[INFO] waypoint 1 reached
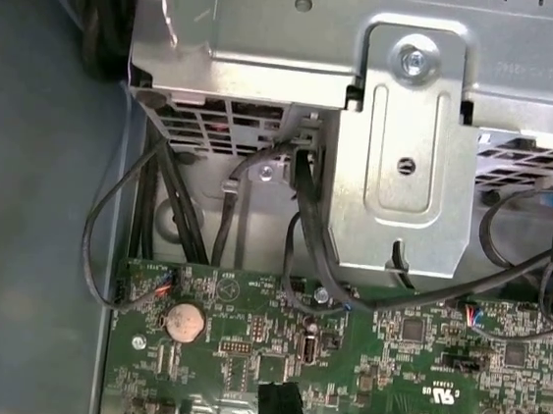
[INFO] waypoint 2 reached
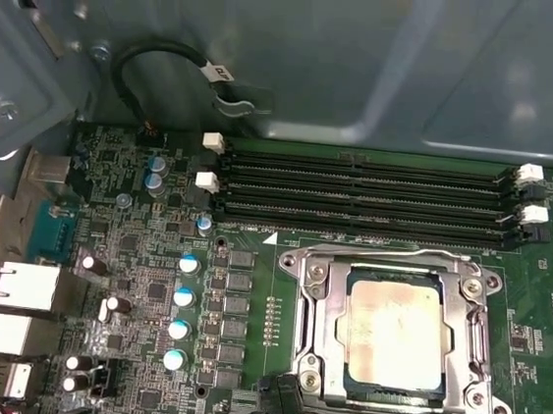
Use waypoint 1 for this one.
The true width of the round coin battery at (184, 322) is 0.020 metres.
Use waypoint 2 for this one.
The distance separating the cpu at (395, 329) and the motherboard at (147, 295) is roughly 0.109 metres.
